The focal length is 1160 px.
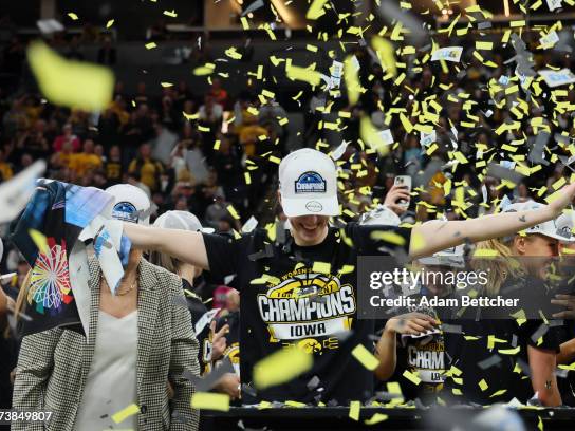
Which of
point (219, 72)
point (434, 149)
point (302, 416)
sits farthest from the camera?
point (219, 72)

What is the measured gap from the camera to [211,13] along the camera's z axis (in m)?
20.3

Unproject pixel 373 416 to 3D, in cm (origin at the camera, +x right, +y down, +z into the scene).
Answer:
(31, 74, 425)

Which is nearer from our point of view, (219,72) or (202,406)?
(202,406)

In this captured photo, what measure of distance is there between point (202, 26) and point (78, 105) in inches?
155

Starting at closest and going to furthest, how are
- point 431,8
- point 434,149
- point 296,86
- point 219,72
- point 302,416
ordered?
point 302,416, point 434,149, point 296,86, point 431,8, point 219,72

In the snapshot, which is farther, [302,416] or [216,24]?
[216,24]

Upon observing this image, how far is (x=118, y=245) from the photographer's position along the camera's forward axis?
471 cm

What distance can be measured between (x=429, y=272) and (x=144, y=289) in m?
1.17

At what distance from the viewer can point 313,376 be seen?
475cm

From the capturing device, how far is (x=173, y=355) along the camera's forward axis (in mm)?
4837

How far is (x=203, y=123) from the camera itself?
51.1 feet

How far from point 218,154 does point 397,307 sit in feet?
33.2

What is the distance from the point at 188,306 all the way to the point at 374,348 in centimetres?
90

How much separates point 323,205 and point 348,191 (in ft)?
14.4

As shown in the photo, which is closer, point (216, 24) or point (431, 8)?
point (431, 8)

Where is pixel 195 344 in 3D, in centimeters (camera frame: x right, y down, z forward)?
(-39, 54, 489)

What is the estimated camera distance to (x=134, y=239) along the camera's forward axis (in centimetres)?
476

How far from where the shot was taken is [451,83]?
43.0 feet

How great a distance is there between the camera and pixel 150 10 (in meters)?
21.5

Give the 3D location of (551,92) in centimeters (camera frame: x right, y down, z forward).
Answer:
(267, -124, 1173)

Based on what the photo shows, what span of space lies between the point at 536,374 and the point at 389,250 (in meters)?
0.93

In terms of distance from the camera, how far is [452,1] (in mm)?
12857
